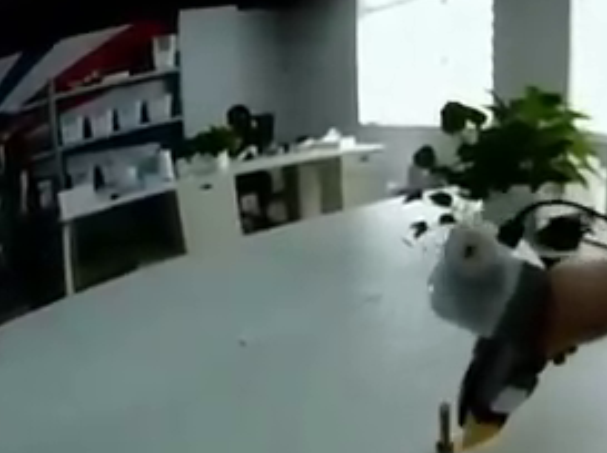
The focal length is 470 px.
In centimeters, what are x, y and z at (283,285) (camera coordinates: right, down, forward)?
(-3.7, 10.7, 87.5)

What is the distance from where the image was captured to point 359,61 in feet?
15.140

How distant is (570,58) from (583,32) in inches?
8.07

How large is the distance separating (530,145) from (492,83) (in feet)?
7.617

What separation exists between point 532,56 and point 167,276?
2.582 m

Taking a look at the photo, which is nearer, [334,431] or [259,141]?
[334,431]

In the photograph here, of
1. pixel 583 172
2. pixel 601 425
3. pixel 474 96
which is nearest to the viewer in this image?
pixel 601 425

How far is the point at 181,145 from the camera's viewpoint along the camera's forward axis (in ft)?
12.218

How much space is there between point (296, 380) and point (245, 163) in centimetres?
307.5

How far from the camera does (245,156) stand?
3.954 meters

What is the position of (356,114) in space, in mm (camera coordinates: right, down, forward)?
(493, -1163, 4782)

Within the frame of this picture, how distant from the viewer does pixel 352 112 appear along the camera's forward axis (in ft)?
15.843

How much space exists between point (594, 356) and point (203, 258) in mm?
903

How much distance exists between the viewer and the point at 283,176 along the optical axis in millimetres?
4344

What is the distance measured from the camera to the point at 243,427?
47.5 cm

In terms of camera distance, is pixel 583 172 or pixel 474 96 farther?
pixel 474 96

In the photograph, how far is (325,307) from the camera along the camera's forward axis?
2.450 feet

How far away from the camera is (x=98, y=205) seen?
281.0 centimetres

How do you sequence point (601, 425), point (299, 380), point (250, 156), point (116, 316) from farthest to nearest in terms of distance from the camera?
point (250, 156), point (116, 316), point (299, 380), point (601, 425)

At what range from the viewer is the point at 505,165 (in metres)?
0.946

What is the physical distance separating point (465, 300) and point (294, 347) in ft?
1.248

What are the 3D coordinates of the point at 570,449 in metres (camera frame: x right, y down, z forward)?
(0.239, 0.200, 0.343)

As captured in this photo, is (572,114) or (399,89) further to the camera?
(399,89)
